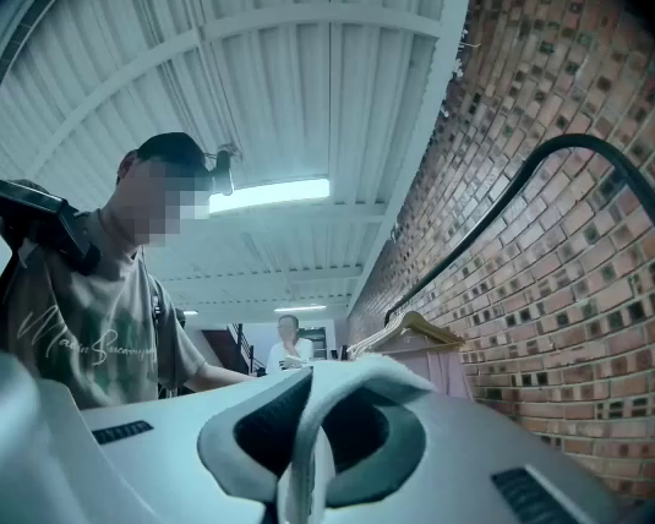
Between the spot at pixel 273,186 and the spot at pixel 415,260, how far is it (cm)? Roughly is fine. -> About 119 cm.
Need to know how much deeper the spot at pixel 250,290 is than the spot at pixel 273,186. (in cm) Roughly is fine. -> Around 243 cm deeper.
camera to the spot at pixel 415,260 distance pls
(in cm) Roughly is fine. -> The spot at pixel 415,260 sits about 136 cm away.
From the viewpoint of this shot, is the spot at pixel 217,311 under 300 cm away? True or false? -> false
